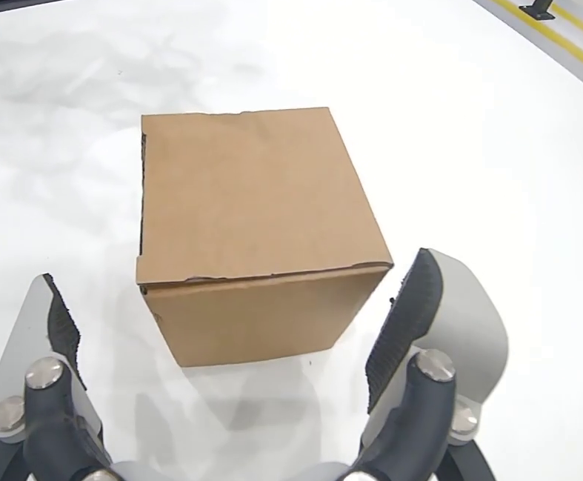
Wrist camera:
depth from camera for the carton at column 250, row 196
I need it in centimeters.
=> 12.7 cm or so.
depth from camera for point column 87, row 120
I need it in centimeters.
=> 26.1 cm or so.
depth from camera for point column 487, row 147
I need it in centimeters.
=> 29.1 cm or so.
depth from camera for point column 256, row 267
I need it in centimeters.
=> 11.2 cm or so.
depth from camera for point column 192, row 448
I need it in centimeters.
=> 15.7 cm or so.
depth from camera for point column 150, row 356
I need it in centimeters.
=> 17.5 cm or so.
